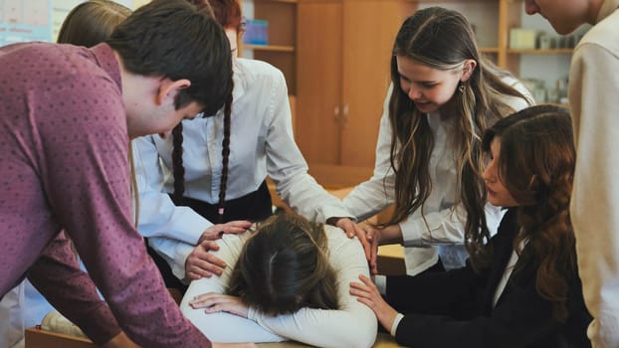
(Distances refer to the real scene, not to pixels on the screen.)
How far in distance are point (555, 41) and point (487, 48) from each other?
52 cm

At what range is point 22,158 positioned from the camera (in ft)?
3.34

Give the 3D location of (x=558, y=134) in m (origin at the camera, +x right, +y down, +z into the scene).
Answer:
(0.51, -0.08, 1.48)

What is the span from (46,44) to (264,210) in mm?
1108

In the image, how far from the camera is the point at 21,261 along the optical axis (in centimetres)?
110

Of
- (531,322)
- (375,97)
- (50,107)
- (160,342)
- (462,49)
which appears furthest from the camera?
(375,97)

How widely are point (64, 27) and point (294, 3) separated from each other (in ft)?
15.1

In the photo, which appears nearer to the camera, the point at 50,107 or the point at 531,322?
the point at 50,107

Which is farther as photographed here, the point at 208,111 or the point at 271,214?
the point at 271,214

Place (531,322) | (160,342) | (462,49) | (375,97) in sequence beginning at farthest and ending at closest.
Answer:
(375,97), (462,49), (531,322), (160,342)

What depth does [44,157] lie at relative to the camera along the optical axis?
102 cm

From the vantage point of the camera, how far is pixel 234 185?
2.05 meters

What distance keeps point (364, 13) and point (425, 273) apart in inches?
165

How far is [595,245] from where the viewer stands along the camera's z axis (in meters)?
1.08

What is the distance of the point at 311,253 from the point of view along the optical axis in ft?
5.04

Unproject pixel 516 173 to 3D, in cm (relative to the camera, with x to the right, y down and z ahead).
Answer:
(43, 0, 152)

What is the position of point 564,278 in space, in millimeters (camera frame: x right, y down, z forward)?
(478, 197, 1369)

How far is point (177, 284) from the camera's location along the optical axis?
6.26 feet

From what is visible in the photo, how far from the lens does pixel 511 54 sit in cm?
566

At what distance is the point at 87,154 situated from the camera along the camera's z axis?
1.01 m

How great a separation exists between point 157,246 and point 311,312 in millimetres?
564

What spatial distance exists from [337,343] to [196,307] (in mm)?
307

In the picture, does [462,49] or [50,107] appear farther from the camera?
[462,49]
